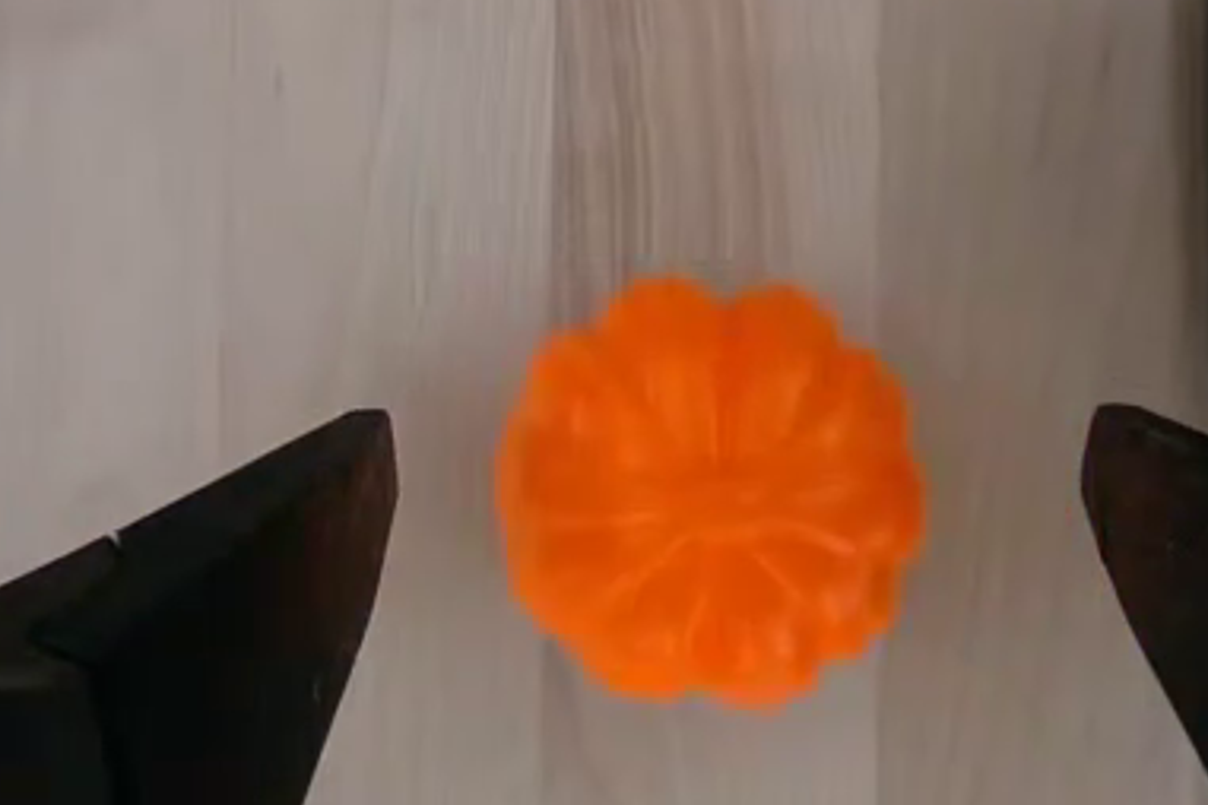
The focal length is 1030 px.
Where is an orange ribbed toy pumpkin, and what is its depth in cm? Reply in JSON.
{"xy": [711, 502], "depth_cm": 10.7}
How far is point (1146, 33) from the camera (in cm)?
14.8
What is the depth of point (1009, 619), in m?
0.143
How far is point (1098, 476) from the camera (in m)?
0.092
